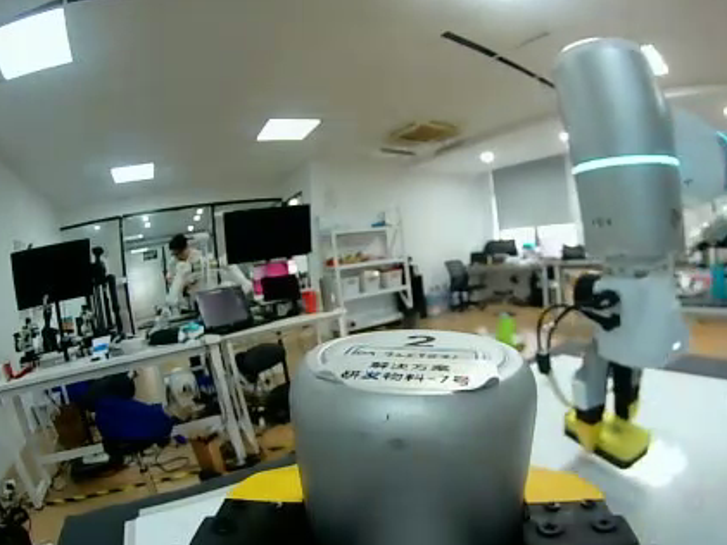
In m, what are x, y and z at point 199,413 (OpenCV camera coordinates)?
(-1.303, 1.029, 2.476)

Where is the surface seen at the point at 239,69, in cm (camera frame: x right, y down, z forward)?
(-103.8, -161.6, 247.8)

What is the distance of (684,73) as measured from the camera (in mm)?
2014

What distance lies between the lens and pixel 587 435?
0.970 ft

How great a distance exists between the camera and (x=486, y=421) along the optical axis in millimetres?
57

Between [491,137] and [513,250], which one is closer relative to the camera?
[491,137]

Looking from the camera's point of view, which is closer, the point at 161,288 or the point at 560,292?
the point at 560,292

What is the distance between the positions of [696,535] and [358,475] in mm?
365

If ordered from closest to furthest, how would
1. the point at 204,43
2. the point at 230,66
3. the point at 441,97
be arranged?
1. the point at 204,43
2. the point at 230,66
3. the point at 441,97

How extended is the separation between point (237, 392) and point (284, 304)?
0.701 metres

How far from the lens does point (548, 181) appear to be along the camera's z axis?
16.761ft

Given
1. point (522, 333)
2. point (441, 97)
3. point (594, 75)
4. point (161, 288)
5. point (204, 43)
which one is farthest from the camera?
point (161, 288)

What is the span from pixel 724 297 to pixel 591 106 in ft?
5.024

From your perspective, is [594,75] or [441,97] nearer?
[594,75]

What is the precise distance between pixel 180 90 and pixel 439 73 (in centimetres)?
222.0

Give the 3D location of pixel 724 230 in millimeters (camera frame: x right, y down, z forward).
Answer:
(1542, -250, 1005)

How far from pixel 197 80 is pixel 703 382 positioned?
3352 mm

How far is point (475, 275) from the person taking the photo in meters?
5.878

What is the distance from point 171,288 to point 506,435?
10.523ft

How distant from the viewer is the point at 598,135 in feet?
0.741

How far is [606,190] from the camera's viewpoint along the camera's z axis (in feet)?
0.756

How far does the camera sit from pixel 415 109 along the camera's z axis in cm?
365.2

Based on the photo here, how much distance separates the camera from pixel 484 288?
19.083ft
